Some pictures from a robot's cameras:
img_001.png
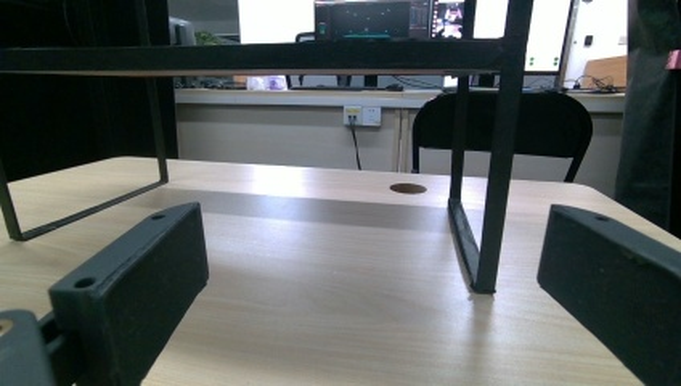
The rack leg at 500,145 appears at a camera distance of 21.5 cm.
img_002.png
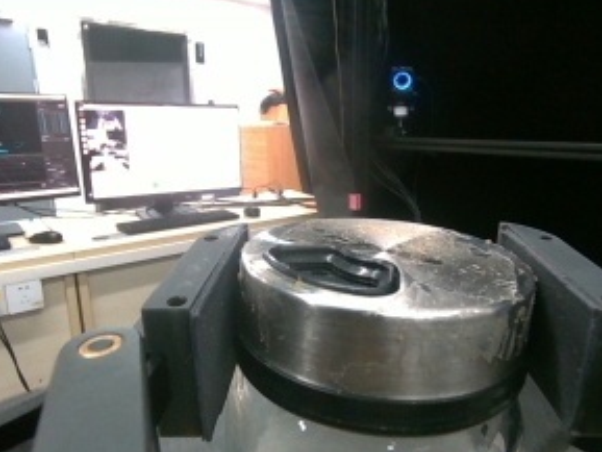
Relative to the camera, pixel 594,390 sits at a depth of 6.9 cm.
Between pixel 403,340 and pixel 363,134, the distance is 146.9 cm.
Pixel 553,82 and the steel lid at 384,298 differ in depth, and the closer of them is the steel lid at 384,298.
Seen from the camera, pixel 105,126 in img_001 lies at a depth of 146.3 cm.
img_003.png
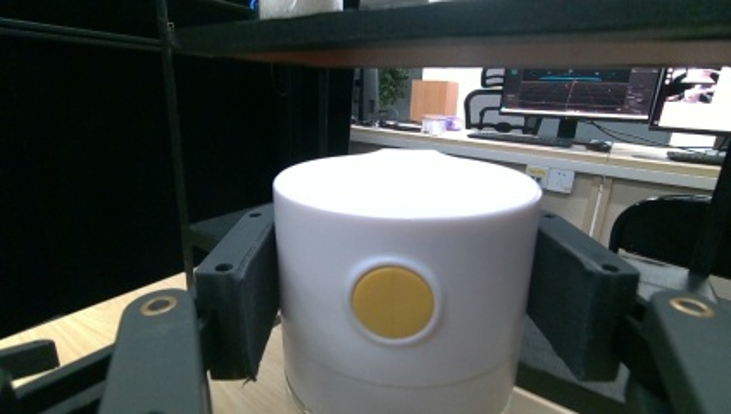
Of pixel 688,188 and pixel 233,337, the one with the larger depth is pixel 688,188.
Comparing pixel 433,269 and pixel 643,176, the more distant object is pixel 643,176.
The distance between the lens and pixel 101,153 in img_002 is 168.0 cm.
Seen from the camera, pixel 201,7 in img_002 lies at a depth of 323.3 cm.
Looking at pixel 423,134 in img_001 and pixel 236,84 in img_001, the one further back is pixel 236,84 in img_001.
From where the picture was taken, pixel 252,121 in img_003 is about 162.4 cm away.
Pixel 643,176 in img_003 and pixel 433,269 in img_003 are 154.8 cm apart.
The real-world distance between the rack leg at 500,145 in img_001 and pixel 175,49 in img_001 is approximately 22.6 cm.
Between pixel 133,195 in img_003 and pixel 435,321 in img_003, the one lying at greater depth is pixel 133,195 in img_003.
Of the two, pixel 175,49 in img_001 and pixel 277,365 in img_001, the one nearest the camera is pixel 277,365 in img_001.
